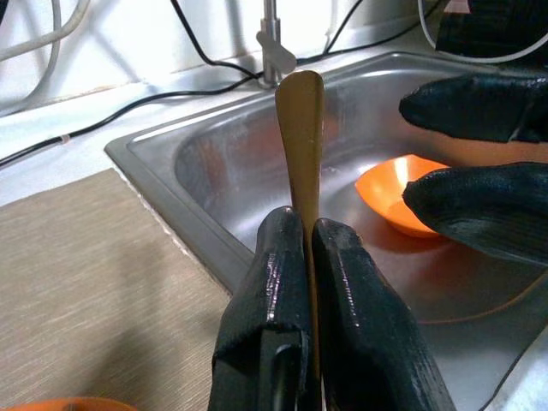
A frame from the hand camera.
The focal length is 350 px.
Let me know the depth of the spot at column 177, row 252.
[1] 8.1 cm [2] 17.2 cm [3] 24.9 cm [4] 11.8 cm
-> [3]
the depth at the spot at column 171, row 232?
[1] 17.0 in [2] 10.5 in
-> [2]
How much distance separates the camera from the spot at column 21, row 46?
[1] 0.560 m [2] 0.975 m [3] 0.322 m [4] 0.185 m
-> [3]
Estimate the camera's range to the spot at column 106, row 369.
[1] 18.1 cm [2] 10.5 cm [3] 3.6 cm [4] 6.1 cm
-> [1]
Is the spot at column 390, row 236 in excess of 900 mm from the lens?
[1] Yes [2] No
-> [2]
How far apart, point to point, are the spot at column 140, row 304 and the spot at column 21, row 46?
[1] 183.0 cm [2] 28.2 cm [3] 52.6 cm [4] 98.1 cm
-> [2]
